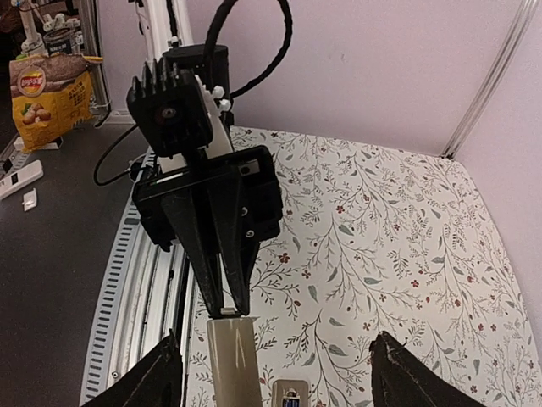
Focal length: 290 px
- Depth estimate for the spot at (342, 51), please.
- 59.4 cm.
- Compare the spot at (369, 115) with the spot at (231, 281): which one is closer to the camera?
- The spot at (231, 281).
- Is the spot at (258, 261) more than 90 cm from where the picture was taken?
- No.
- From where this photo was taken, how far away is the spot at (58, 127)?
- 52.1 cm.
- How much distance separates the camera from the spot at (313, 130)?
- 76.8 cm.
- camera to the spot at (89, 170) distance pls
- 53.7 cm.
